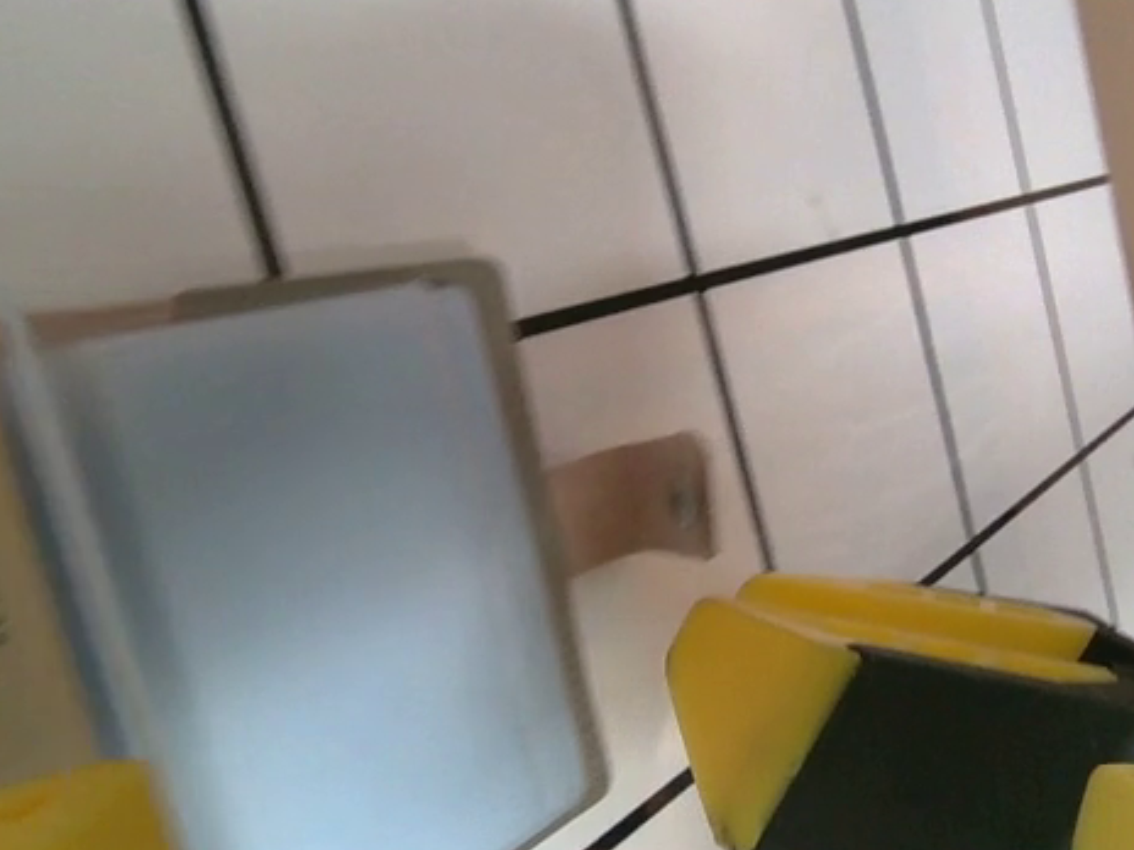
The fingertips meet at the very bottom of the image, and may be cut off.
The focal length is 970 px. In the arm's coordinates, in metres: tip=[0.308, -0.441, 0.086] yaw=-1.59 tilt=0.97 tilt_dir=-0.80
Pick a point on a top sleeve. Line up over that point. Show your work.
Top sleeve: at (301, 599)
Where the gripper would land: (310, 746)
Error right in the image ≈ -0.002 m
Error up in the image ≈ 0.021 m
Image right, in the arm's axes = (cos(yaw), sin(yaw)) = (cos(-1.59), sin(-1.59)) = (-0.019, -1.000)
Image up, in the arm's axes = (-sin(yaw), cos(yaw)) = (1.000, -0.019)
Move = error right × image right + error up × image up = -0.002 × (-0.019, -1.000) + 0.021 × (1.000, -0.019) = (0.021, 0.002) m
Target = tip + move = (0.308, -0.441) + (0.021, 0.002) = (0.329, -0.439) m
Distance to move = √(0.021² + 0.002²) = 0.021 m
Lined up before the move (within 0.02 m)? 0.021 ≥ 0.02, so no
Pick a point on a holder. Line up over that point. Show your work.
Holder: at (534, 477)
Where the gripper would land: (310, 746)
Error right in the image ≈ 0.043 m
Error up in the image ≈ 0.044 m
Image right, in the arm's axes = (cos(yaw), sin(yaw)) = (cos(-1.59), sin(-1.59)) = (-0.019, -1.000)
Image up, in the arm's axes = (-sin(yaw), cos(yaw)) = (1.000, -0.019)
Move = error right × image right + error up × image up = 0.043 × (-0.019, -1.000) + 0.044 × (1.000, -0.019) = (0.043, -0.044) m
Target = tip + move = (0.308, -0.441) + (0.043, -0.044) = (0.351, -0.485) m
Distance to move = √(0.043² + (-0.044)²) = 0.062 m
Lined up before the move (within 0.02 m)? 0.062 ≥ 0.02, so no
